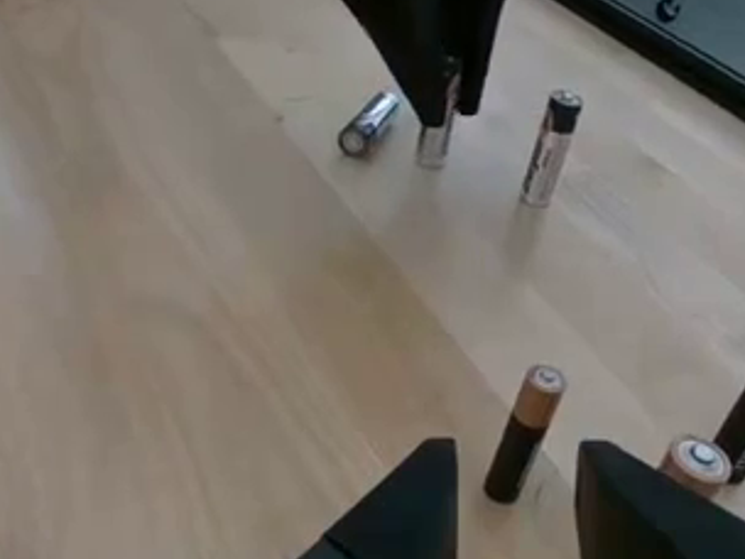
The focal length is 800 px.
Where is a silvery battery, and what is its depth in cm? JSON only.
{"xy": [564, 111], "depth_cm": 31.8}
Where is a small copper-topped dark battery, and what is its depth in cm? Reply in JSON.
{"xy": [542, 388], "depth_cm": 18.6}
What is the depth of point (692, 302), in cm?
31.0
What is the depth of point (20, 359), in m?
0.213
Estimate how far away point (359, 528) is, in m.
0.077
